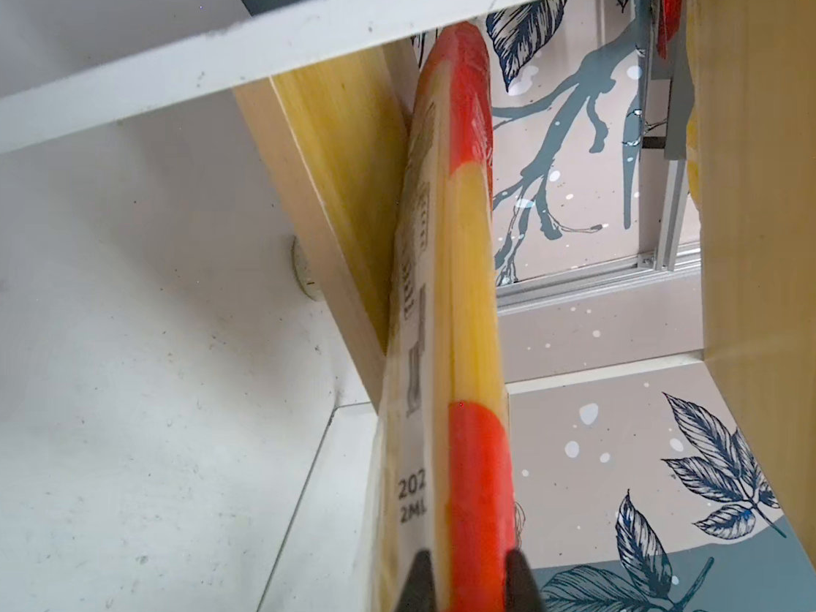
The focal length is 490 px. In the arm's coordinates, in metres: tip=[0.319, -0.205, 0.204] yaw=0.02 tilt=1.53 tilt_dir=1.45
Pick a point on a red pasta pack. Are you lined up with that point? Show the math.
Red pasta pack: pixel (469, 316)
Going straight down, the gripper lands: left of the picture
Error right in the picture ~ -0.025 m (measured parallel to the ground, though from here the point appears right of the landing spot)
Error up in the picture ~ 0.040 m
Picture right, in the arm's axes = (cos(yaw), sin(yaw)) = (cos(0.02), sin(0.02)) = (1.000, 0.020)
Picture up, in the arm's axes = (-sin(yaw), cos(yaw)) = (-0.020, 1.000)
Move = error right * picture right + error up * picture up = -0.025 * (1.000, 0.020) + 0.040 * (-0.020, 1.000) = (-0.026, 0.040) m
Target = tip + move = (0.319, -0.205) + (-0.026, 0.040) = (0.293, -0.165) m
Length of the move = sqrt((-0.026)**2 + 0.040**2) = 0.048 m
Lined up (within 0.02 m)? 0.048 >= 0.02, so no
